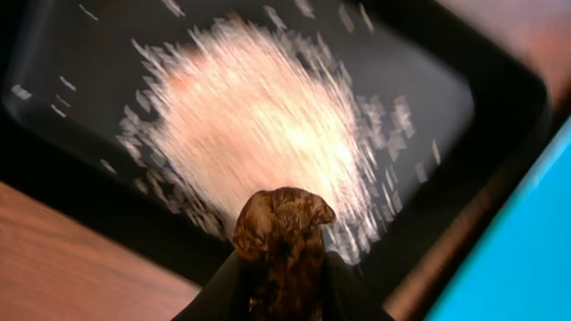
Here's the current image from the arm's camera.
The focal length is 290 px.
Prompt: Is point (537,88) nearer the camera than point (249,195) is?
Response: yes

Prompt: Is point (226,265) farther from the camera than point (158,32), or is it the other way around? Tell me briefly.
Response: Point (158,32) is further.

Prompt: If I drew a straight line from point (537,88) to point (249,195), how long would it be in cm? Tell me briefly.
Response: It comes to 15.8 cm.

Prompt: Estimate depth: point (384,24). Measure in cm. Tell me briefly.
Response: About 15.8 cm from the camera.

